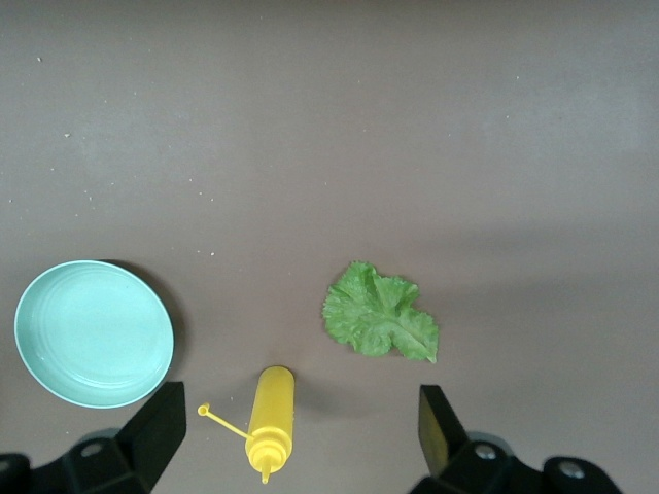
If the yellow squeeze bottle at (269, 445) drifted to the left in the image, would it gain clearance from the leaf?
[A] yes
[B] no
A
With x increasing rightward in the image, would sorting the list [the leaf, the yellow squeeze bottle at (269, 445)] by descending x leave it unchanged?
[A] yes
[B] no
A
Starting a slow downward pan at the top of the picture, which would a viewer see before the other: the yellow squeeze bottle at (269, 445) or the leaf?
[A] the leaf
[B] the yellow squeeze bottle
A
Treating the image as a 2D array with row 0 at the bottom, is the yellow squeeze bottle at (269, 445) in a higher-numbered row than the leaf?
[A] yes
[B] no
B
